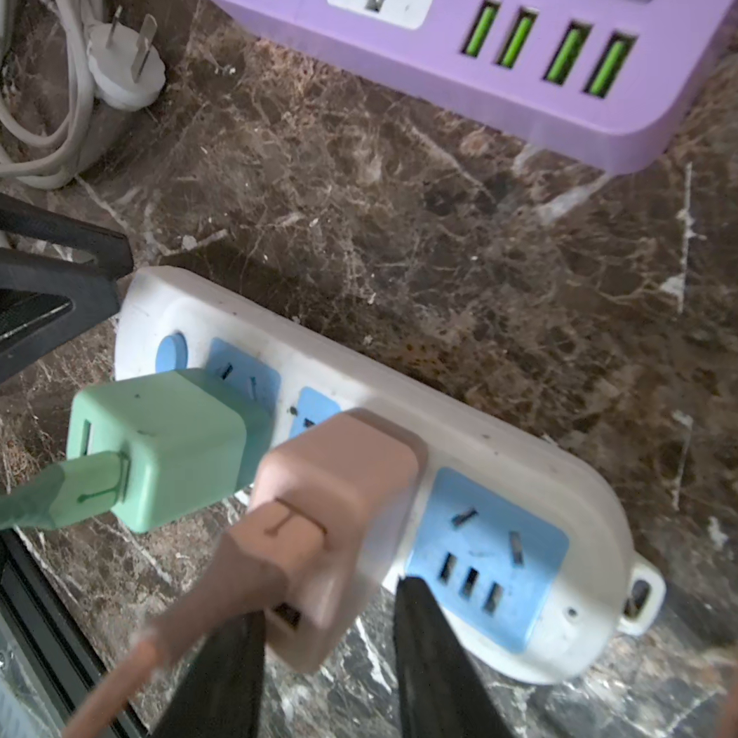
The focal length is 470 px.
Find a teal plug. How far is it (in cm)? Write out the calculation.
Position in the image: (189, 432)
Opposite edges: (141, 377), (194, 511)
Apparent size = √((194 − 141)² + (511 − 377)²) = 144 px
True size ≈ 4.1 cm
Distance from the camera = focal length × true size / apparent size = 470 × 4.1 / 144 = 13.4 cm
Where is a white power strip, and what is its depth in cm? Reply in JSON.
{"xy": [179, 312], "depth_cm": 17.7}
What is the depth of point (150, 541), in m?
0.239
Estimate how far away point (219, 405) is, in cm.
14.4
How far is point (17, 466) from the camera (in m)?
0.313
